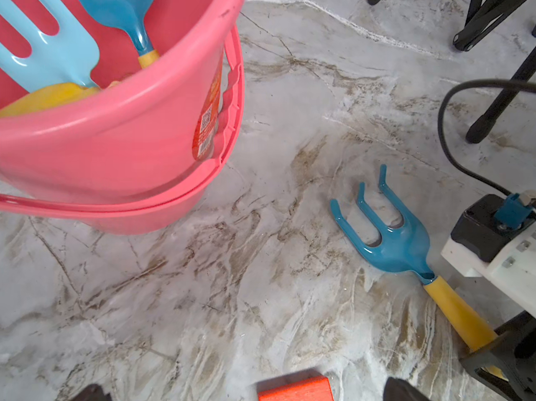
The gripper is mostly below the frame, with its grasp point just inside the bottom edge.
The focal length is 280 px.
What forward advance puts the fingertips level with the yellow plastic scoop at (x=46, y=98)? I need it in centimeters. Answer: 11.6 cm
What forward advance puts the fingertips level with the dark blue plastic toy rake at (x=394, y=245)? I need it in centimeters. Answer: 17.8 cm
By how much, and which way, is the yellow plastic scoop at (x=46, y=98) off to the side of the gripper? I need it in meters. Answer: left by 0.116 m
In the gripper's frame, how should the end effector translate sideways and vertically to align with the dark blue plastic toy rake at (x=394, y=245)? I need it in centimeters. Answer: right by 14.2 cm and down by 4.3 cm
